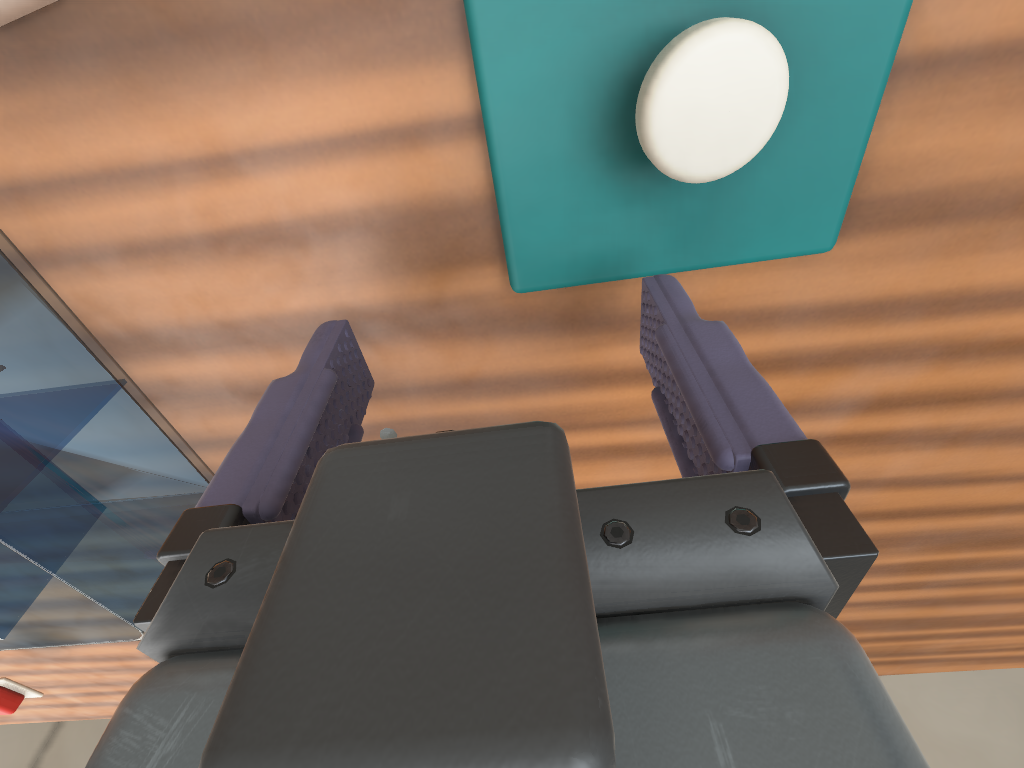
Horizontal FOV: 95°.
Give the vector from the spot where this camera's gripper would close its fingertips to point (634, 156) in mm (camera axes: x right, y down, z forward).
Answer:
(44, -55, -10)

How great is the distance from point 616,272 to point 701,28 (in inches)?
3.06

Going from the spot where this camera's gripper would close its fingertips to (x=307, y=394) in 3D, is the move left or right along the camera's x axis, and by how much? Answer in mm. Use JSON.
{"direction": "left", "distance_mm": 49}

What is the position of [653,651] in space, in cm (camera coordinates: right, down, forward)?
(1.7, 3.1, 5.4)

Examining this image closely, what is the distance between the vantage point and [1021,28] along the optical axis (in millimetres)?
133

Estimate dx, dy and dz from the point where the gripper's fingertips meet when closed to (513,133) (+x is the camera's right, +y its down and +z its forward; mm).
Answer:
(5, -60, -15)

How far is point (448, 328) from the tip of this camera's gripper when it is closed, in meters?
0.047

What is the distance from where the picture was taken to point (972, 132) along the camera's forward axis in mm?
151

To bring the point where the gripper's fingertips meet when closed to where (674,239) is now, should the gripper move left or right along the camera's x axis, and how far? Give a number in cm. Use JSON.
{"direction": "right", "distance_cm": 6.2}

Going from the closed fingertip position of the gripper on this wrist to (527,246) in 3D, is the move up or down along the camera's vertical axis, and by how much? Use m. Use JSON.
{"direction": "up", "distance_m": 0.032}

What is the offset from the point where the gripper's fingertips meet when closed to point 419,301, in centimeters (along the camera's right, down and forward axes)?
(-3.3, -1.7, 3.2)

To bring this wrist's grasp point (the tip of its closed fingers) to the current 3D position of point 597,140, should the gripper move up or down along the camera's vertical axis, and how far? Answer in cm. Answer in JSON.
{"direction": "up", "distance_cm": 5.9}

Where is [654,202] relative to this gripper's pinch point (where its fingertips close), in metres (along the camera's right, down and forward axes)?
(0.053, -0.044, -0.001)

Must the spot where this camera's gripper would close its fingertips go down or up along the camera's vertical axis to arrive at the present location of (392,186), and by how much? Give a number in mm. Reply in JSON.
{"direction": "up", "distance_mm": 51}

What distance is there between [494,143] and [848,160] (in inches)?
4.45

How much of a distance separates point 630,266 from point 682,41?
0.073m

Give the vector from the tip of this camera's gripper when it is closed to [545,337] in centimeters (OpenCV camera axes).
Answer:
(1.9, -0.3, 4.4)

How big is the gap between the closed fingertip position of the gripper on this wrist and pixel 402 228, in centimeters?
5.5

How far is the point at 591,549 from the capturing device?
0.066m

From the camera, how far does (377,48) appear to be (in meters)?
0.135
